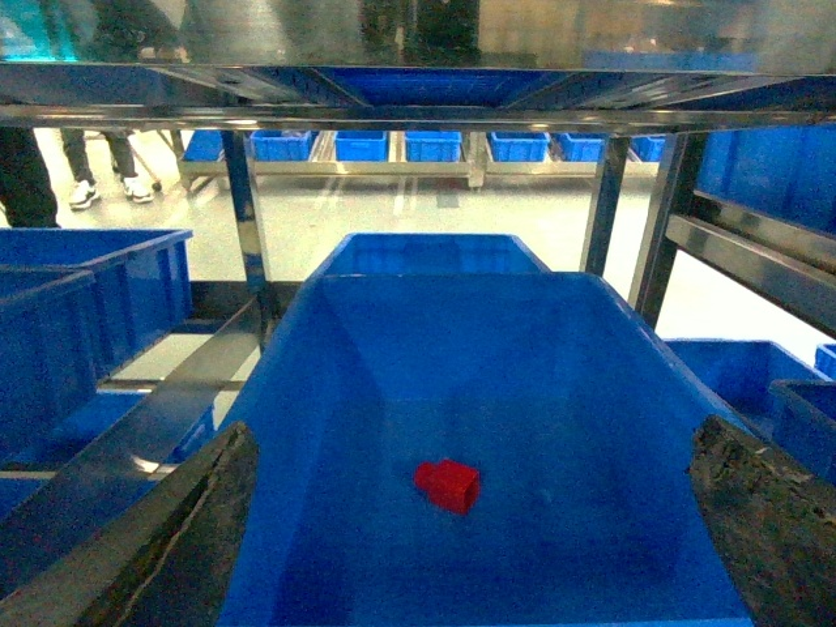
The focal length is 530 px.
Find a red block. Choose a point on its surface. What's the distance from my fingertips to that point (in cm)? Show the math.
Where the fingertips would meet: at (471, 445), depth ~ 10.1 cm
Red block: at (448, 483), depth ~ 49.9 cm
Ahead = object depth - fingertip depth = 49.9 - 10.1 = 39.8 cm
Right of the fingertips ~ 1.4 cm
Down from the fingertips ~ 12.7 cm
Distance = sqrt(ahead**2 + right**2 + down**2) = sqrt(39.8**2 + 1.4**2 + 12.7**2) = 41.8 cm
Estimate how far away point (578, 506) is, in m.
0.50
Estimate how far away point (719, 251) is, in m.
0.80
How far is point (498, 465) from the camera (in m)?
0.55
